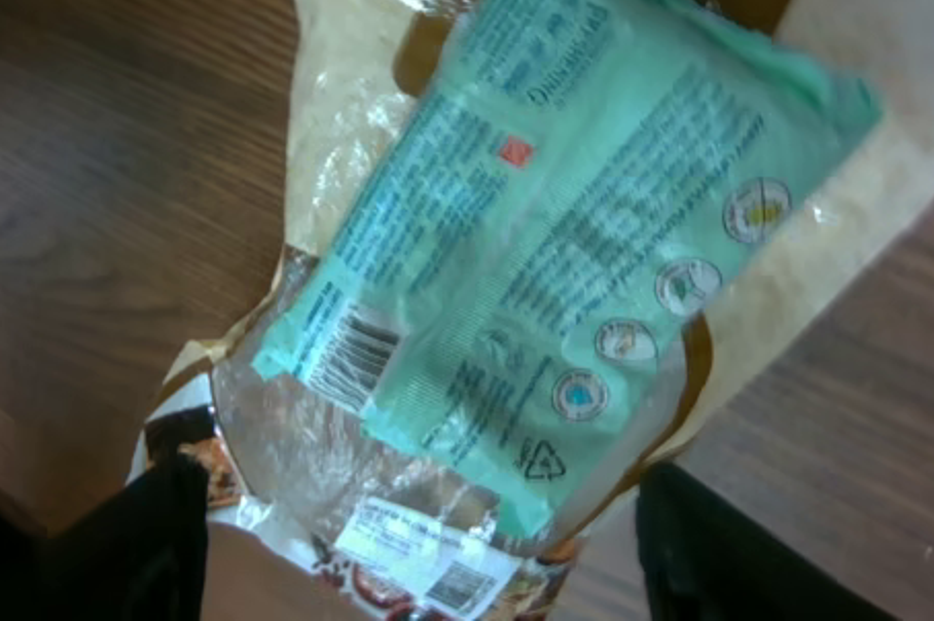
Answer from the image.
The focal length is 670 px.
How far to the left or right of where the gripper is pointing is the green packet @ 577,218 (centimetres)?
right: 2.8 cm
How far to the left or right of where the gripper is pointing is the barcode @ 340,352 (centimetres)?
left: 2.1 cm
How far to the left or right of where the gripper is pointing is the white label @ 443,570 (centimetres)?
right: 0.2 cm
Tell me whether the white label @ 443,570 is above or below the gripper axis in the wrist view, and how far. (in centimetres)
down: 9.4 cm
Up-down offset from the TCP line to the green packet @ 577,218, per the wrist camera (centimetres)?
up: 2.2 cm
